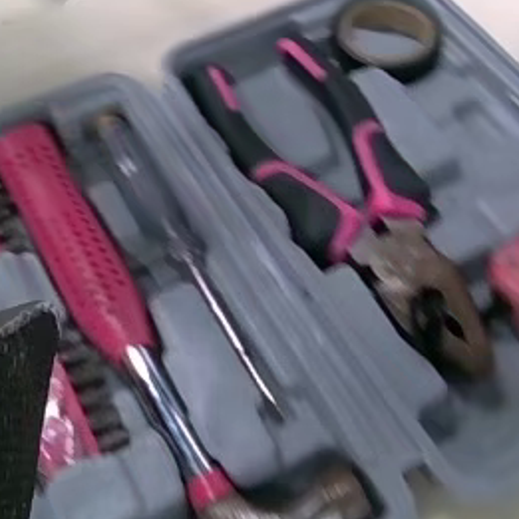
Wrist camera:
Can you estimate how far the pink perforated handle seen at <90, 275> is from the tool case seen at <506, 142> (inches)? Approximately 6.1 in.
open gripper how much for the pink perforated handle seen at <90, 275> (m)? Approximately 0.023 m.
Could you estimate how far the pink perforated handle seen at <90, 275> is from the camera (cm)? Approximately 24.7 cm.
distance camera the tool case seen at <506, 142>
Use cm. Approximately 28.0 cm.
